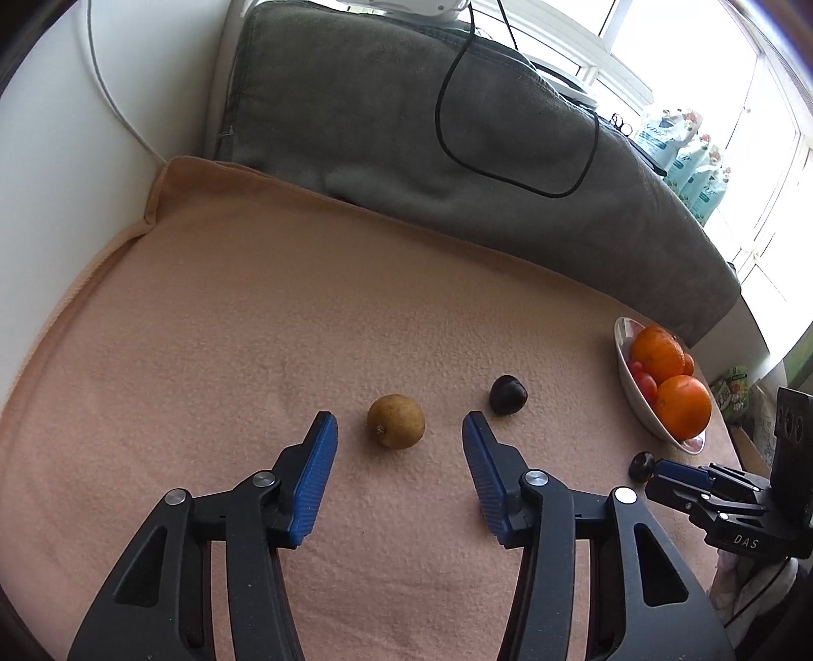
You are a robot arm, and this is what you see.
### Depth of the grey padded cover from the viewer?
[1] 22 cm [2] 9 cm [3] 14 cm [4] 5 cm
1

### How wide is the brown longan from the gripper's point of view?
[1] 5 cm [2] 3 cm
2

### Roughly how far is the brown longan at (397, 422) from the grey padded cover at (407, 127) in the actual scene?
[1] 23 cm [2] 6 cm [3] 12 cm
1

